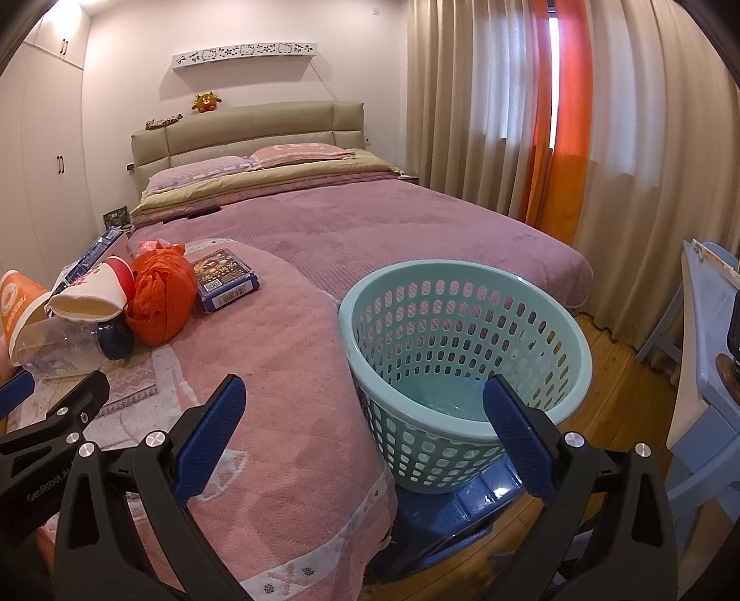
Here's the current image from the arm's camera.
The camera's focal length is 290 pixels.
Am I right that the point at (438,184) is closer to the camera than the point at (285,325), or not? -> No.
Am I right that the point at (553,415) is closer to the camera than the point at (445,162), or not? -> Yes.
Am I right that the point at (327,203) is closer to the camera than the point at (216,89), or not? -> Yes.
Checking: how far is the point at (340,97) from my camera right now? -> Approx. 2.10 m.
